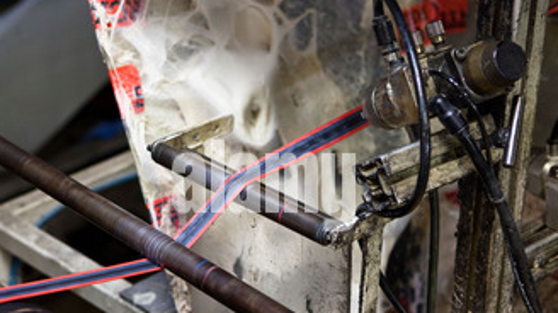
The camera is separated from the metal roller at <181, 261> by 1.37m.
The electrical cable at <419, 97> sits 1.41m from the camera.
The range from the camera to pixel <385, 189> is 1.45m.
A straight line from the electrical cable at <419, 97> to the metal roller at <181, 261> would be 0.28m long.
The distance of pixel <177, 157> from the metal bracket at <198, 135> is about 0.11m.
